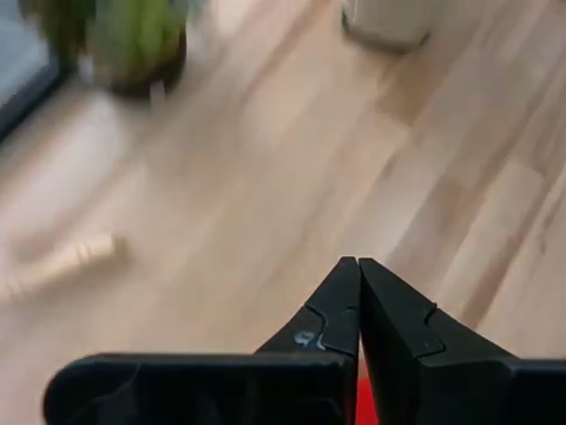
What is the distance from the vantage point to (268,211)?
1.046ft

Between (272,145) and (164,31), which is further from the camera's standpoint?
(272,145)

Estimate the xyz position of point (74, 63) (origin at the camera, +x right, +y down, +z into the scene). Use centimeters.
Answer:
(-15.5, -11.2, 30.2)

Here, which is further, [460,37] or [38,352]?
[460,37]

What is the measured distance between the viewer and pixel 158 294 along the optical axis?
0.996ft

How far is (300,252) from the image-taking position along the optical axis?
308mm

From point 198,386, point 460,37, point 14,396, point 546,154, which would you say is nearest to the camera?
point 198,386

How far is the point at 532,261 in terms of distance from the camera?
0.973 feet

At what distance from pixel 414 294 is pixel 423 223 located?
0.813 ft

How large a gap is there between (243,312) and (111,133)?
19.0cm

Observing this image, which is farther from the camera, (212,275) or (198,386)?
(212,275)

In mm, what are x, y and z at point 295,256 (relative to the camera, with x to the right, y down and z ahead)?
(11, 36, 307)

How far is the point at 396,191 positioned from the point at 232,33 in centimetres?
21.4

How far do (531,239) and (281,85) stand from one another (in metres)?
0.26

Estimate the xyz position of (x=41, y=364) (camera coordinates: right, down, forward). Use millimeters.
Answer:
(-174, 110, 292)

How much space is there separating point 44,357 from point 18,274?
0.07 m

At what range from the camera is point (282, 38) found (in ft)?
1.20

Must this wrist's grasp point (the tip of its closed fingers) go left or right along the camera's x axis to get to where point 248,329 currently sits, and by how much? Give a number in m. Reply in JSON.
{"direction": "left", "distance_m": 0.047}

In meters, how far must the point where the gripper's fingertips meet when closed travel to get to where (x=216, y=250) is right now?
0.22

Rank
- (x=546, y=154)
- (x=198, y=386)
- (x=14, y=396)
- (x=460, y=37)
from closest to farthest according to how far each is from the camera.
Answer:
(x=198, y=386) → (x=14, y=396) → (x=546, y=154) → (x=460, y=37)

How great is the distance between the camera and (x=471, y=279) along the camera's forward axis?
0.29m

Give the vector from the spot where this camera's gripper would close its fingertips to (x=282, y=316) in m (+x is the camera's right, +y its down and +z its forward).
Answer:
(-0.021, 0.060, 0.187)

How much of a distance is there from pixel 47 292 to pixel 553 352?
39.4 cm

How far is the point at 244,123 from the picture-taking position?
0.34m

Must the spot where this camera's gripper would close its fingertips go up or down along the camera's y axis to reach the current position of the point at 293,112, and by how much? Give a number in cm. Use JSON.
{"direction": "up", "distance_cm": 10.9}

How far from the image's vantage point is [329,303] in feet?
0.25

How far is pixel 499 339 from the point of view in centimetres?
28.1
